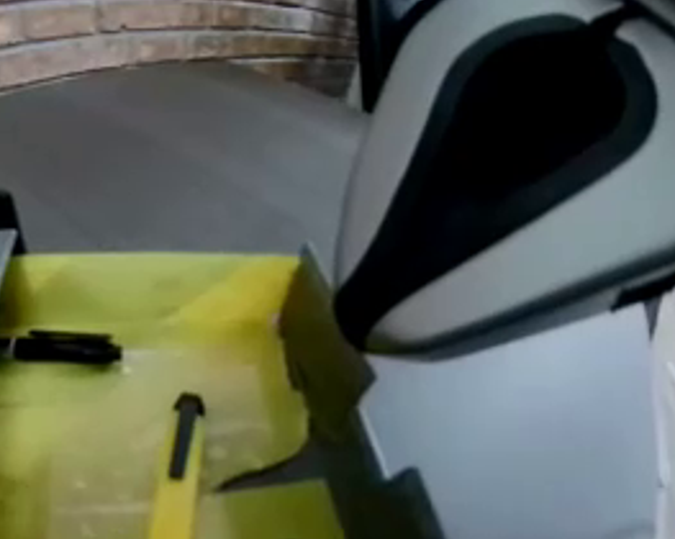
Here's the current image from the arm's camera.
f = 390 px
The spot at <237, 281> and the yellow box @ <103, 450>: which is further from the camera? the spot at <237, 281>
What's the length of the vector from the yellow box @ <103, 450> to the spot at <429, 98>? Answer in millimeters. 162 mm
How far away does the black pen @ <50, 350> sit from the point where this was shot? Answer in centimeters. 13.5 cm
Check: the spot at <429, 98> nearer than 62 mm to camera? nope
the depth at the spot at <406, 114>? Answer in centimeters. 10.7 cm
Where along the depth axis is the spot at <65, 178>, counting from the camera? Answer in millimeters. 272 mm
